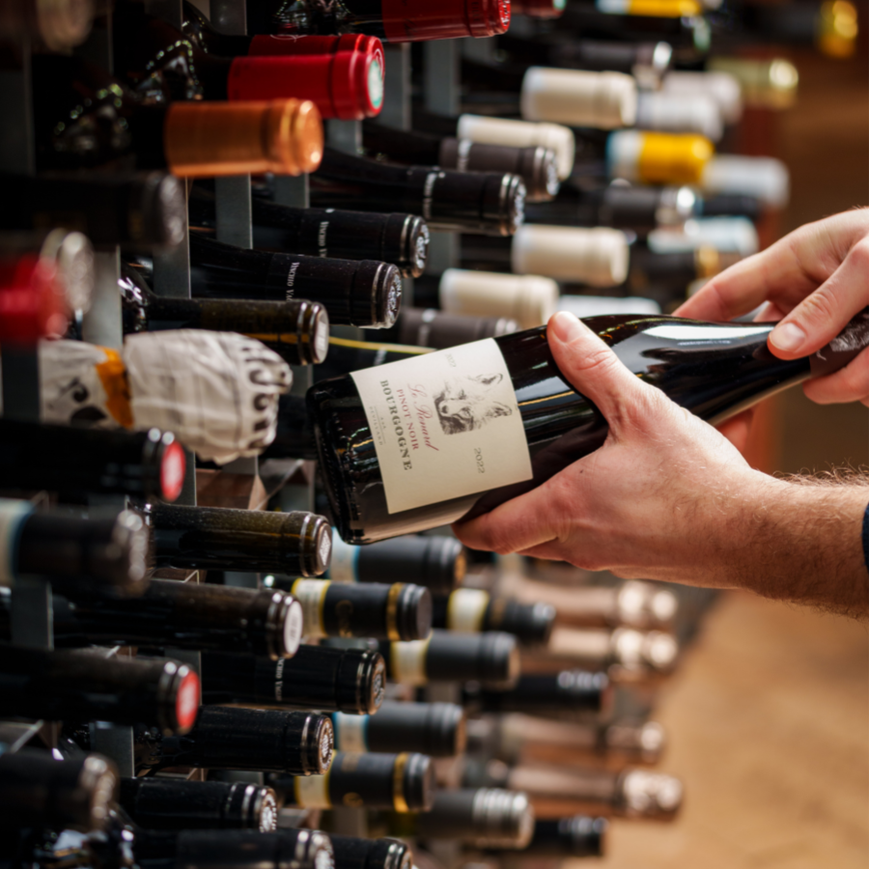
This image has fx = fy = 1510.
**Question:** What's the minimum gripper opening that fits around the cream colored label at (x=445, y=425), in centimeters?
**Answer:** About 7.3 centimeters.

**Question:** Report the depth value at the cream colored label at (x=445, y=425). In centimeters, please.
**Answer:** Estimated at 66.7 centimeters.

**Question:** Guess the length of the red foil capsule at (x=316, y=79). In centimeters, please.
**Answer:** My estimate is 6.2 centimeters.

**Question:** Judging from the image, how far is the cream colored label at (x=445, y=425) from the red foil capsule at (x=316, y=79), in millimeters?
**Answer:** Approximately 160 millimeters.

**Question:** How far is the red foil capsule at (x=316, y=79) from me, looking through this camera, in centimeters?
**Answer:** 60.9 centimeters.

